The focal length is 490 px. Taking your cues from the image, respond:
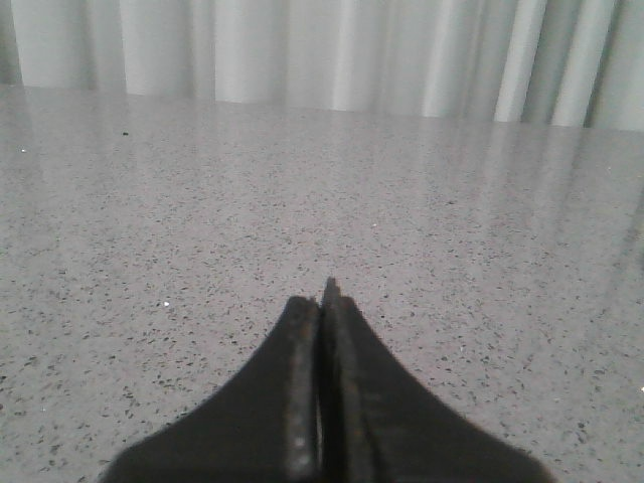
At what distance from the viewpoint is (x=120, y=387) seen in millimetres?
206

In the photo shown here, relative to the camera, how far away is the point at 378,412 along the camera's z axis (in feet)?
0.234

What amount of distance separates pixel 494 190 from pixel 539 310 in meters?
0.193

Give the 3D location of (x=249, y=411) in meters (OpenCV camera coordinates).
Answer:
(-0.010, 0.027, 0.070)

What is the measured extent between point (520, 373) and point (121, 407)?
0.567 ft

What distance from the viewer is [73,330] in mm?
237

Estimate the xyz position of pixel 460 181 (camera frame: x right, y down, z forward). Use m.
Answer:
(0.130, -0.036, 0.468)

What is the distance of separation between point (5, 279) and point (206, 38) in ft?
1.756

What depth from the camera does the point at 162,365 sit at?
0.219m

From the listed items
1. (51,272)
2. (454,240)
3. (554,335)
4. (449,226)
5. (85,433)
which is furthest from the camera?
(449,226)

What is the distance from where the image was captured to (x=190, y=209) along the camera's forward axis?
37.3cm

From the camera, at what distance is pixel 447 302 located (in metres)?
0.278

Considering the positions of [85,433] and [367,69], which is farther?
[367,69]

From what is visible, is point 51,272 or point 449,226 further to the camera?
point 449,226

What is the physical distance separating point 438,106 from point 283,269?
504mm

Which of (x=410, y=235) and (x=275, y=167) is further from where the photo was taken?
(x=275, y=167)

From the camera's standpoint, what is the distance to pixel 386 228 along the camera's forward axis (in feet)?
1.188

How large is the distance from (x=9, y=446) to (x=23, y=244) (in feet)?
0.546

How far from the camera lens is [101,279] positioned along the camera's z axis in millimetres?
279

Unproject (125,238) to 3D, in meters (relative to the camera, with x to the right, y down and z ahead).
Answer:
(-0.129, 0.013, 0.324)

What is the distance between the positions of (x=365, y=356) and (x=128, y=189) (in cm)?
35.7

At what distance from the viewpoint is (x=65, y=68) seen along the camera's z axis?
2.403 ft

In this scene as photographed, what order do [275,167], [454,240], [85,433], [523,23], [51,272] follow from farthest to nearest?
[523,23] > [275,167] > [454,240] > [51,272] > [85,433]
